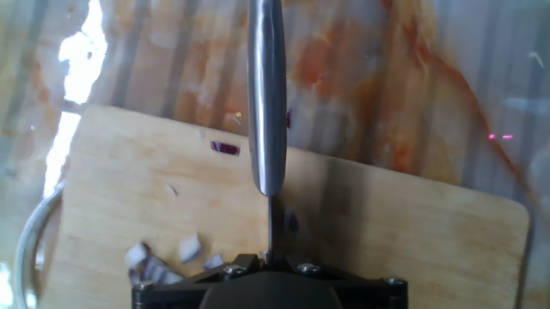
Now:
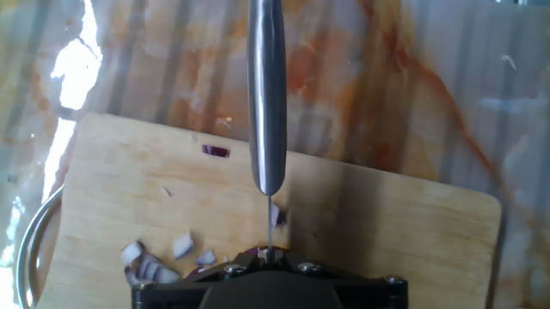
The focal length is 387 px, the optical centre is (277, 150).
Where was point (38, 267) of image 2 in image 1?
[39, 267]
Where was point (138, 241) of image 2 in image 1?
[143, 243]
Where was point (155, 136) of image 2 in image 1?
[162, 131]
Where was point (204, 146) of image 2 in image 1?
[213, 142]
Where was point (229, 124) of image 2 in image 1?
[238, 120]
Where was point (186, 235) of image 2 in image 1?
[194, 237]
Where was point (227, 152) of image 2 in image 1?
[237, 149]
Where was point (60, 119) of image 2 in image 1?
[63, 112]
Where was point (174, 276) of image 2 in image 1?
[178, 279]
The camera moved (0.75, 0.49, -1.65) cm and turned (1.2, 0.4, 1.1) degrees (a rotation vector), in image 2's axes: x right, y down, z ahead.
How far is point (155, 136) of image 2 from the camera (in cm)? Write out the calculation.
Same point in image 1: (162, 131)
Lens distortion: small
Corrected for the turn = (162, 131) rotated by (-1.2, -0.4, -1.1) degrees = (159, 141)
Parallax in y = 141 - 136 = 5 px, too small to triangulate
Depth by eye ≈ 30.3 cm
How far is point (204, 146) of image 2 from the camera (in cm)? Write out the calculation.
Same point in image 1: (213, 142)
Lens distortion: small
Corrected for the turn = (213, 142) rotated by (-1.2, -0.4, -1.1) degrees = (210, 151)
Parallax in x = 210 - 204 = 6 px, too small to triangulate
Depth by eye ≈ 30.1 cm
